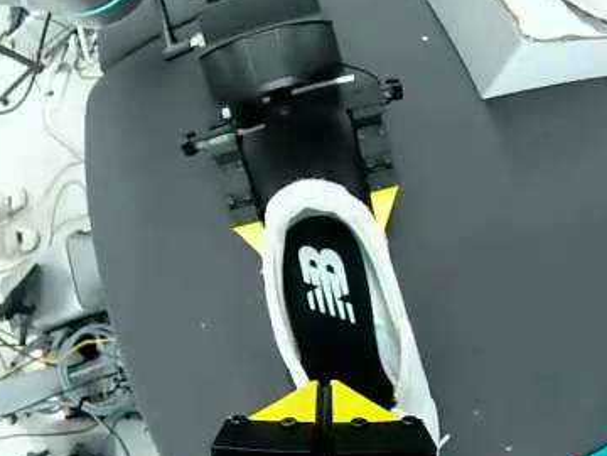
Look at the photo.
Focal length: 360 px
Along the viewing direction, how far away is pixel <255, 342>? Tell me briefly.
Estimated at 29.5cm.
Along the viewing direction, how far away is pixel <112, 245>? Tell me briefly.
Estimated at 33.1cm.
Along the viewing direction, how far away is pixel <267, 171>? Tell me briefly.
Estimated at 23.2cm.
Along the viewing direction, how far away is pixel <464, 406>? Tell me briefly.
Estimated at 25.7cm.
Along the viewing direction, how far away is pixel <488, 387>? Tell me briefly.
Estimated at 25.5cm.
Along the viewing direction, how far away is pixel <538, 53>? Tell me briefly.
Estimated at 19.8cm.
